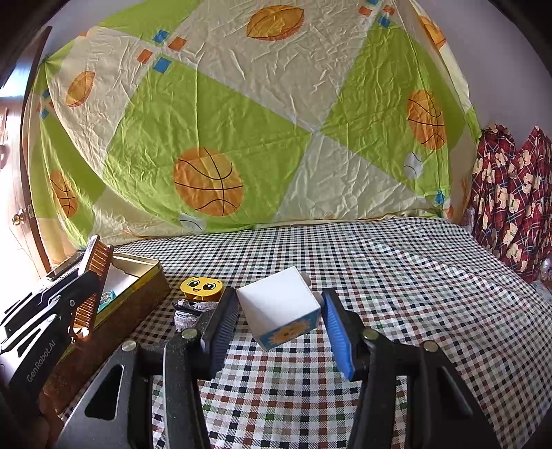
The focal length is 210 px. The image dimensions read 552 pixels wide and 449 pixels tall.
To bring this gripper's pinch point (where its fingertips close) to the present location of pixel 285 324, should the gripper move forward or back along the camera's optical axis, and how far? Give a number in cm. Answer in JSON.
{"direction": "back", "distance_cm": 3.0}

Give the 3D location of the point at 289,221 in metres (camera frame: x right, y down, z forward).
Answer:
(0.024, -0.037, 0.476)

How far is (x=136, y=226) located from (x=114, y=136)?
0.25m

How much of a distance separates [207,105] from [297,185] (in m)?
0.26

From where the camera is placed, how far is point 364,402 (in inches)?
1.70

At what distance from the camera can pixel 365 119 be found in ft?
1.25

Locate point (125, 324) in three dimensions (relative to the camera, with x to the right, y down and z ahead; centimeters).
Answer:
(-19.1, 10.8, 19.7)

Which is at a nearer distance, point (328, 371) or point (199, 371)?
point (199, 371)

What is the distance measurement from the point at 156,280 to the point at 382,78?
0.60 m

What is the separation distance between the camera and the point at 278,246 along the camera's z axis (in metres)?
0.40

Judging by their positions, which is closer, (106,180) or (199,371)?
(199,371)

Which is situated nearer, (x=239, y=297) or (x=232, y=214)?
(x=239, y=297)

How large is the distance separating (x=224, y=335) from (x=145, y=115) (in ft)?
1.62

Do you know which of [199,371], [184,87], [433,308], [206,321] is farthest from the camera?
[184,87]

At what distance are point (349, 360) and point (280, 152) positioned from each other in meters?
0.41

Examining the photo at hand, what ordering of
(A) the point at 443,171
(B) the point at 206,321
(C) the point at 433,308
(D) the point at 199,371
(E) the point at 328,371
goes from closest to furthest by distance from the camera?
(D) the point at 199,371, (B) the point at 206,321, (E) the point at 328,371, (C) the point at 433,308, (A) the point at 443,171

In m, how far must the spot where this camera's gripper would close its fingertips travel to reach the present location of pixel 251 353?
0.10

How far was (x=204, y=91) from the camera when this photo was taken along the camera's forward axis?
0.34 metres

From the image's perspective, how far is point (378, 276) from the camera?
0.28 metres

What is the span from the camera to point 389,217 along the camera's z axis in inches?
18.31

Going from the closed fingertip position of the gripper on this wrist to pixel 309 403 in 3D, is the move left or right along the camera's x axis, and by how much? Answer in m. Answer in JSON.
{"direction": "right", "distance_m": 0.024}

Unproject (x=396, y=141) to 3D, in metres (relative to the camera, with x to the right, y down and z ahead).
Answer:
(0.273, -0.224, 0.399)

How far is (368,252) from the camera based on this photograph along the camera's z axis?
0.35 meters

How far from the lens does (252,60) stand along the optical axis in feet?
1.07

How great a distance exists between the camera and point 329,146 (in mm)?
406

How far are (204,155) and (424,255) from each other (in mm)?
471

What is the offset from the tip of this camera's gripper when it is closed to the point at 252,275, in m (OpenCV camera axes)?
(-0.041, 0.021, 0.194)
